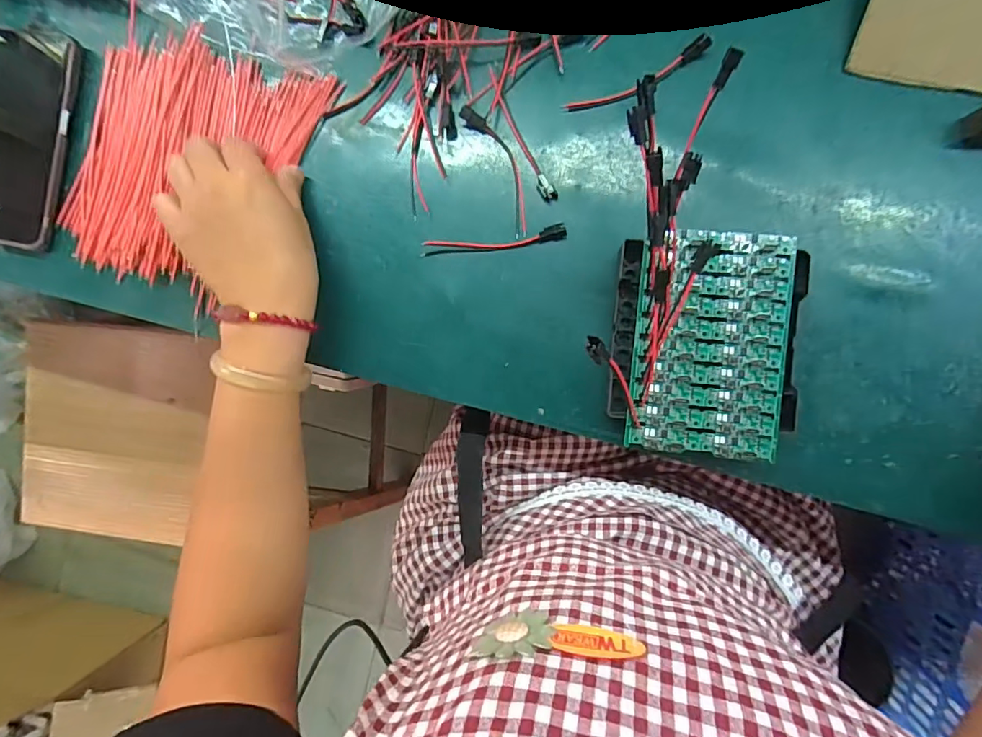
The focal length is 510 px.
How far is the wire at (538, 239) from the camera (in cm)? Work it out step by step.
Edge pixels: (423, 252), (567, 231)
True size ≈ 10.1 cm
Apparent size = √((567 − 423)² + (252 − 231)²) = 146 px
Distance = focal length × true size / apparent size = 510 × 10.1 / 146 = 35.3 cm
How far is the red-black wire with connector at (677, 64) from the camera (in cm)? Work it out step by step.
Edge pixels: (569, 112), (711, 39)
True size ≈ 10.7 cm
Apparent size = √((711 − 569)² + (112 − 39)²) = 160 px
Distance = focal length × true size / apparent size = 510 × 10.7 / 160 = 34.1 cm
